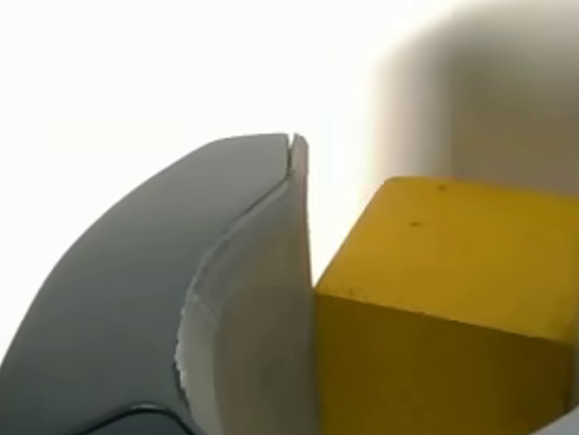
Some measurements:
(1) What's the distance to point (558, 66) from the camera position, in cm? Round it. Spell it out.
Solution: Seventeen centimetres.
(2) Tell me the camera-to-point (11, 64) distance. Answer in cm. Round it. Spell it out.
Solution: Twenty-three centimetres.
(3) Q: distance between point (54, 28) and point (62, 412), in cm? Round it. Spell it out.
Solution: Sixteen centimetres.
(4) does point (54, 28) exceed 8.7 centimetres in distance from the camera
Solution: Yes.
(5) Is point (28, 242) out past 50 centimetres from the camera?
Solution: No.
